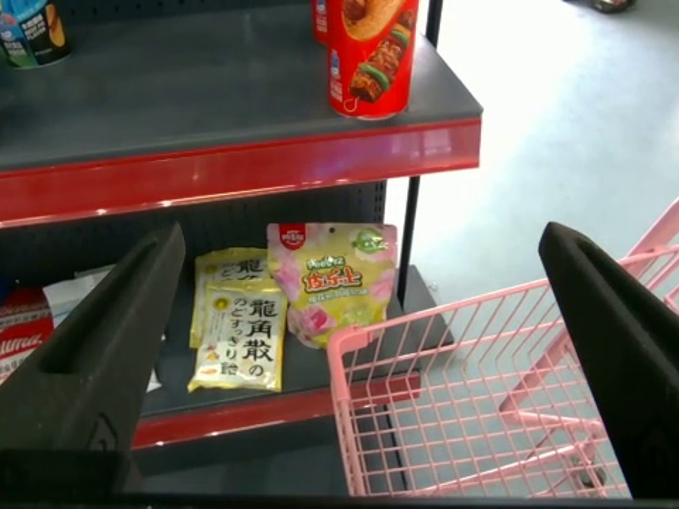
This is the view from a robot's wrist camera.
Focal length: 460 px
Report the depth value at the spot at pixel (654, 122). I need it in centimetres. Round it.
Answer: I'd estimate 214 centimetres.
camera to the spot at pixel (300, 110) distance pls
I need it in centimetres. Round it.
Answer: Around 38 centimetres.
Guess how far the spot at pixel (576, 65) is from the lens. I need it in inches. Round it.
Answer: 98 inches from the camera.
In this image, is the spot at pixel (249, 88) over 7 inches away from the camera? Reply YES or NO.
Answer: YES
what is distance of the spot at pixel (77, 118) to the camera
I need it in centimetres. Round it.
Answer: 38 centimetres from the camera.
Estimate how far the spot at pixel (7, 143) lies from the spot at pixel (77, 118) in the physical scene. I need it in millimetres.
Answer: Roughly 55 millimetres.
